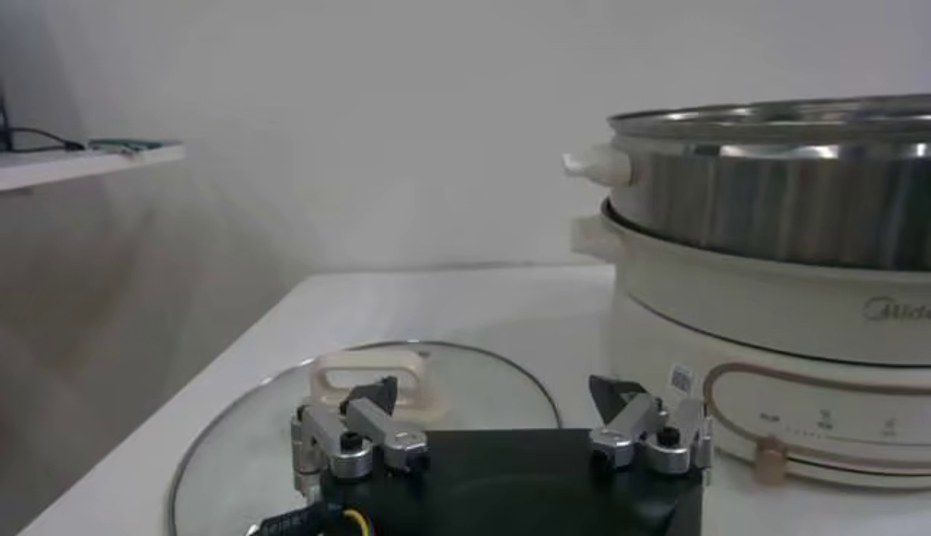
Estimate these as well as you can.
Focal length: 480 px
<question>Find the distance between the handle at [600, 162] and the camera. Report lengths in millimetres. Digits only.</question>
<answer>344</answer>
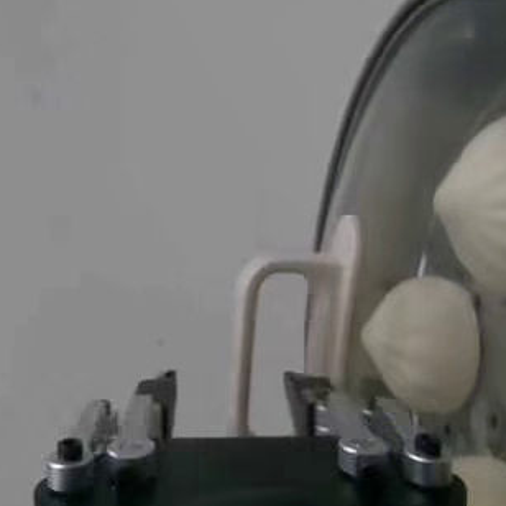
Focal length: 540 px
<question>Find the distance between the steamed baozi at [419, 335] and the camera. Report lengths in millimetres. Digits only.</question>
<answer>283</answer>
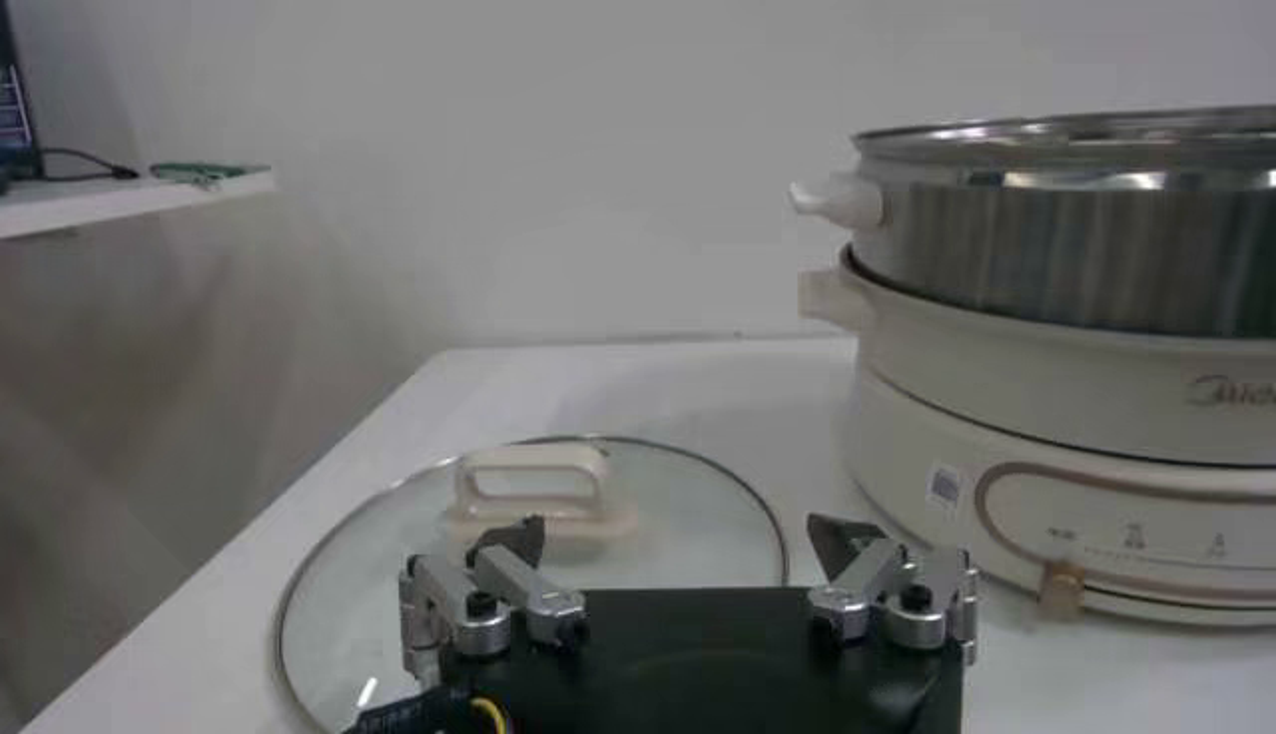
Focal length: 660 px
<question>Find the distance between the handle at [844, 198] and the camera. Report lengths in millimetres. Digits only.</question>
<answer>350</answer>
